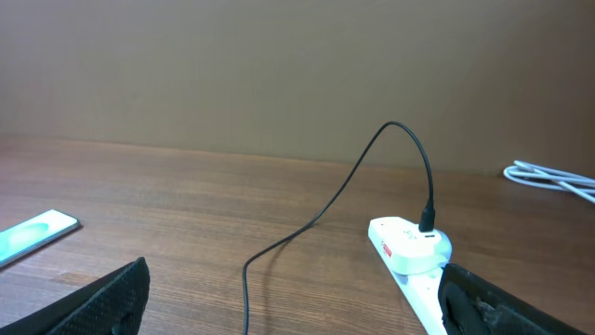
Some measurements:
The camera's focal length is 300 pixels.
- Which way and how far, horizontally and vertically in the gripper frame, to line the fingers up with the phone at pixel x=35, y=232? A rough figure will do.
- Left by 0.34 m / down by 0.17 m
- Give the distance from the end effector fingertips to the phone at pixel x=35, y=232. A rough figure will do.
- Approx. 0.45 m
